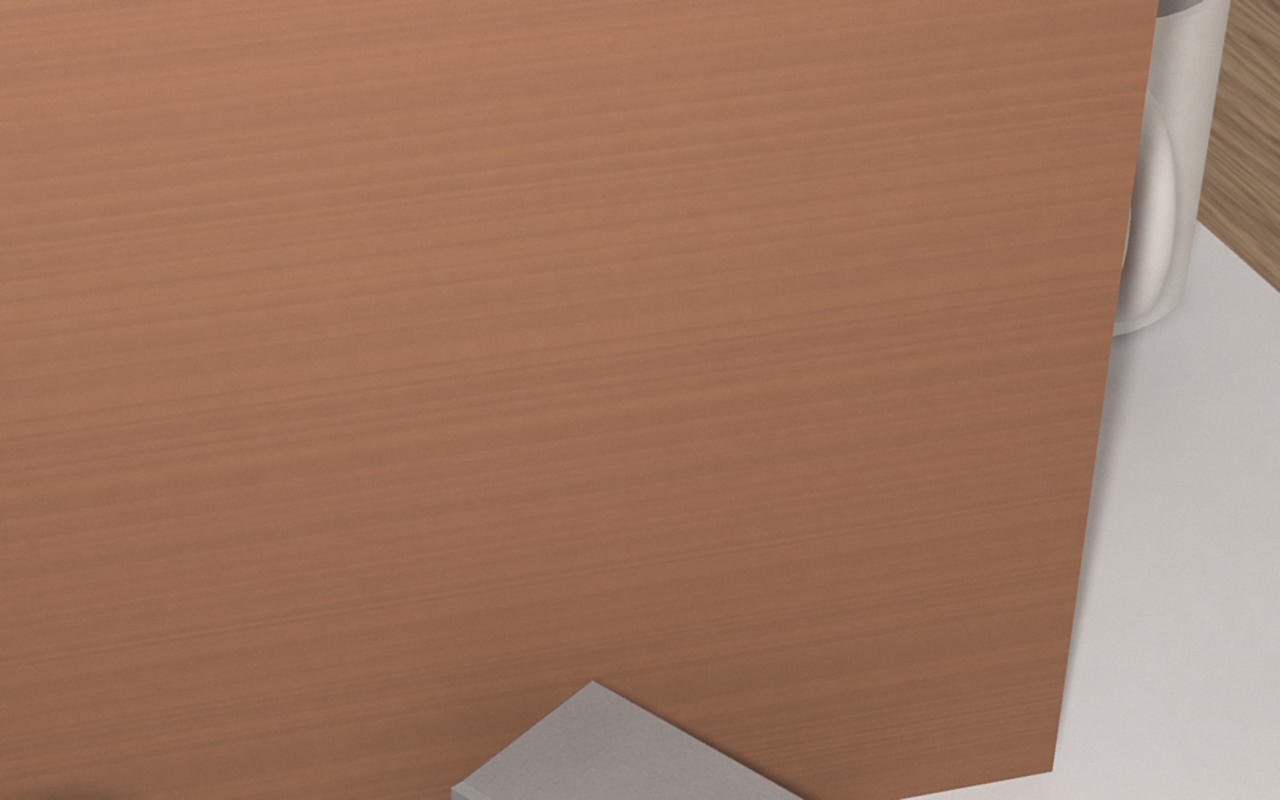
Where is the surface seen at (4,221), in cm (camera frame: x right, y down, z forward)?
(-9.1, -2.5, 33.9)

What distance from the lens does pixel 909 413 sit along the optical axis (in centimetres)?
40.1

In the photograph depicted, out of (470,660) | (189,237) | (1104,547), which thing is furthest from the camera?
(1104,547)

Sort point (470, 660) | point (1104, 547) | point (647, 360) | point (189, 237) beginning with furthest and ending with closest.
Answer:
1. point (1104, 547)
2. point (470, 660)
3. point (647, 360)
4. point (189, 237)

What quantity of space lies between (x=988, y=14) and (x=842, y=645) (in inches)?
4.84

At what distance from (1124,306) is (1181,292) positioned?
0.205 ft

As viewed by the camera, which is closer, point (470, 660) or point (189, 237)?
point (189, 237)

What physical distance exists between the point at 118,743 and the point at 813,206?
14.6 centimetres

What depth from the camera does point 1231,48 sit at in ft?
7.055

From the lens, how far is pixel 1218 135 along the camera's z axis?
6.605ft

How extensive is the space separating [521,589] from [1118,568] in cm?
16.5

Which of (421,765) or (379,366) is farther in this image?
(421,765)

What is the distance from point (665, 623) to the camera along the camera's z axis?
1.355ft

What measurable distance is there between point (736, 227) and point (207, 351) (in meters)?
0.084

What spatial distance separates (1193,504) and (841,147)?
0.646ft

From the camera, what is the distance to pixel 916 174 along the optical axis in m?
0.374

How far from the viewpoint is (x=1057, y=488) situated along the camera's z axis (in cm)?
41.9

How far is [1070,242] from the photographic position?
1.277 feet

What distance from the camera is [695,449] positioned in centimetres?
39.3

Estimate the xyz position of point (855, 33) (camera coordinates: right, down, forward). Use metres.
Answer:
(0.032, -0.055, 0.357)

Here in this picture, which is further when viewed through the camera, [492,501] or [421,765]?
[421,765]

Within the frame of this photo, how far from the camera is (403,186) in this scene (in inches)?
13.86

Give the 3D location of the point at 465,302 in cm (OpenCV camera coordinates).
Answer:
(-2.7, -1.5, 36.6)
